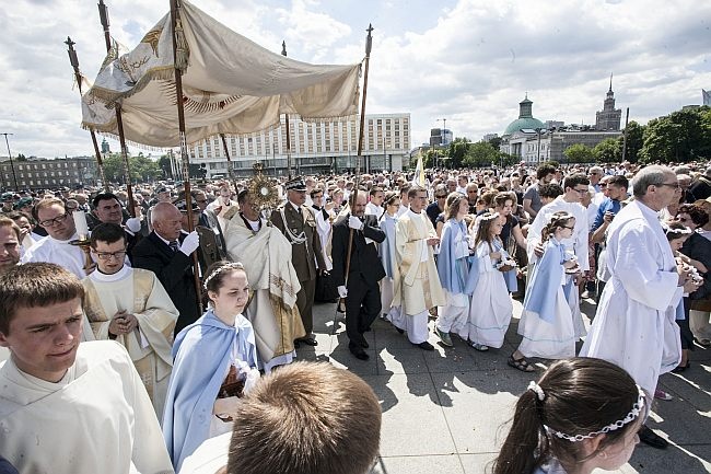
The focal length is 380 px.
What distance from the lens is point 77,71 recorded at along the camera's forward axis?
4758 millimetres

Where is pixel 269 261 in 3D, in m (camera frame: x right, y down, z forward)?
(-1.00, 0.28, 4.45)

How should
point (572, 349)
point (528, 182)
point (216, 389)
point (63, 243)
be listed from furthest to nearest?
point (528, 182) → point (572, 349) → point (63, 243) → point (216, 389)

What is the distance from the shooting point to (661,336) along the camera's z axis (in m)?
3.22

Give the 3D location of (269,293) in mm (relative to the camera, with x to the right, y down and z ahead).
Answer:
(-1016, 673, 4527)

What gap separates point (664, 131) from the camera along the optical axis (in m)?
55.4

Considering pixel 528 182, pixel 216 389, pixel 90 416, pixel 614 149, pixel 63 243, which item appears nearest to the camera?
pixel 90 416

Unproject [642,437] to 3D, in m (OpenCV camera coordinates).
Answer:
(2.46, 1.71, 3.27)

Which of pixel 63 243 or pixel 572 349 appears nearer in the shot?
pixel 63 243

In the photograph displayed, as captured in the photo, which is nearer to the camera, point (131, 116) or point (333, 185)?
point (131, 116)

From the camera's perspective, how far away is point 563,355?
15.4 feet

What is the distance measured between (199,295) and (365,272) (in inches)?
86.3

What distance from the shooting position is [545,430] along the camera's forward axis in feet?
4.97

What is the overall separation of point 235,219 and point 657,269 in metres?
4.20

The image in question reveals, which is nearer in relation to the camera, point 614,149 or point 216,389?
point 216,389

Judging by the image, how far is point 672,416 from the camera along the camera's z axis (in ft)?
11.8

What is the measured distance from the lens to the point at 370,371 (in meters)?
4.72

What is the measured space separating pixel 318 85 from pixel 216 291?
11.1 ft

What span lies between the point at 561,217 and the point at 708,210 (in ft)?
5.33

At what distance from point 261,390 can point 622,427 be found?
4.69ft

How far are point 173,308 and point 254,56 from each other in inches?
96.3

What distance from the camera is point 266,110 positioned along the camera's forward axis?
238 inches

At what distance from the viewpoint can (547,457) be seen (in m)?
1.51
